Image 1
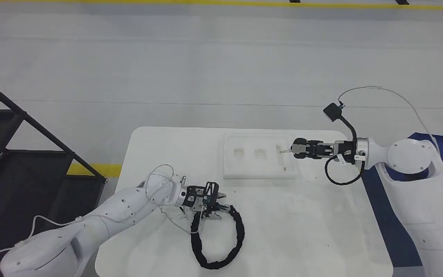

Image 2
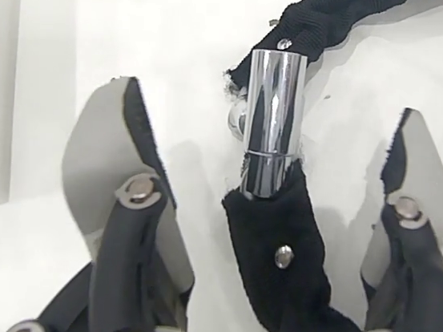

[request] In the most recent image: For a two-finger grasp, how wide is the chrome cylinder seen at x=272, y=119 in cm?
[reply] Approx. 1.7 centimeters
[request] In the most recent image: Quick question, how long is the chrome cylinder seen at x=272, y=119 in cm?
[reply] Approx. 4.5 centimeters
